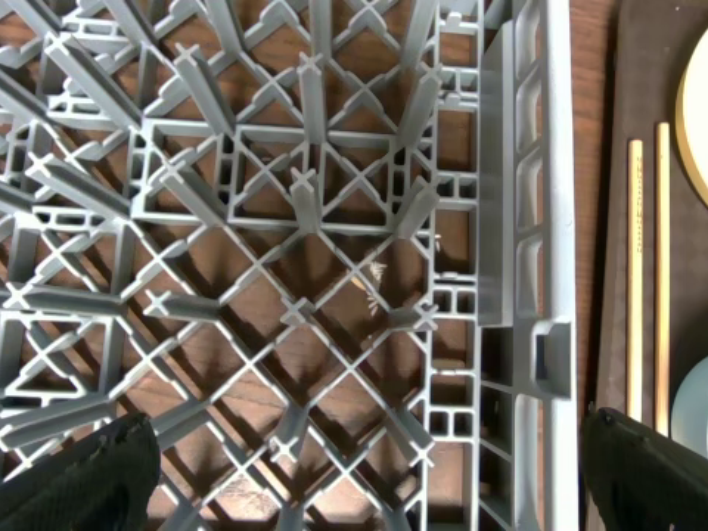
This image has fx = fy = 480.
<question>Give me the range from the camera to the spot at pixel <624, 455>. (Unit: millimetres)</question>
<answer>74 millimetres</answer>
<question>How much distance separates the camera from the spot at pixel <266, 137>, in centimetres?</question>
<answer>28.4 centimetres</answer>
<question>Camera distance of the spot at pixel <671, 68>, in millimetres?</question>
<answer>310 millimetres</answer>
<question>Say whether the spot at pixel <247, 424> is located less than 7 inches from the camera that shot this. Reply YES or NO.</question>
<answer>NO</answer>
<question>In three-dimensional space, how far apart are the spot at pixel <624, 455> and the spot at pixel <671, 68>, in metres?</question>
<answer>0.332 metres</answer>
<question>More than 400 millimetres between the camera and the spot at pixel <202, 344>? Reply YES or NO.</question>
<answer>NO</answer>
